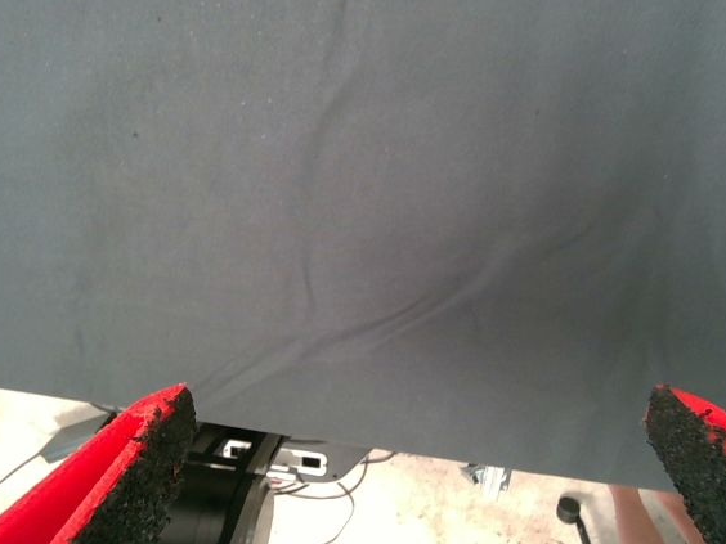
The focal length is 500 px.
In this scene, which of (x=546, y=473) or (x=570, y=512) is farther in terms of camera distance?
(x=570, y=512)

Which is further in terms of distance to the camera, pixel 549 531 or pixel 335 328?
pixel 549 531

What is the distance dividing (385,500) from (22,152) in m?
1.590

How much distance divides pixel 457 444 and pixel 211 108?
0.659 ft

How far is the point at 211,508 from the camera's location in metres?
0.521

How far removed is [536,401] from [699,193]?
11.9 centimetres

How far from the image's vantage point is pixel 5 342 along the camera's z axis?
0.264 metres

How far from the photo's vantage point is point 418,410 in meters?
0.253

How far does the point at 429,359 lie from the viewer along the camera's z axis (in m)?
0.241

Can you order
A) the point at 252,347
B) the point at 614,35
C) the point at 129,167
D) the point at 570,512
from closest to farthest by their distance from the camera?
the point at 614,35 → the point at 129,167 → the point at 252,347 → the point at 570,512

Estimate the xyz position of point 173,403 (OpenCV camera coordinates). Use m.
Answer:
(-0.034, 0.023, 0.088)

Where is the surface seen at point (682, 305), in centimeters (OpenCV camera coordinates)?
(14.3, 1.5, 21.5)

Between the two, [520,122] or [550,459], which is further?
[550,459]

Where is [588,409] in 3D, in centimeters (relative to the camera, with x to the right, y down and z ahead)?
(11.3, 6.9, 24.1)

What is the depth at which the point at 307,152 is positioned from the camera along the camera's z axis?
0.684 feet

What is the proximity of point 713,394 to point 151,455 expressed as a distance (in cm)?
25.6

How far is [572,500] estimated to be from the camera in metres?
1.474

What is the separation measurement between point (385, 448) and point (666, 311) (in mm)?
154

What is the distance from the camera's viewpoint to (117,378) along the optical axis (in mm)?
265

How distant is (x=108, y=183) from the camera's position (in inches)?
8.78

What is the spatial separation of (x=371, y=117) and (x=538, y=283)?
0.102m

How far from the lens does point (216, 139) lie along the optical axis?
8.29 inches

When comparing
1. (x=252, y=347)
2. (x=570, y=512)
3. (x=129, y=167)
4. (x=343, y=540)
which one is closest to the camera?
(x=129, y=167)
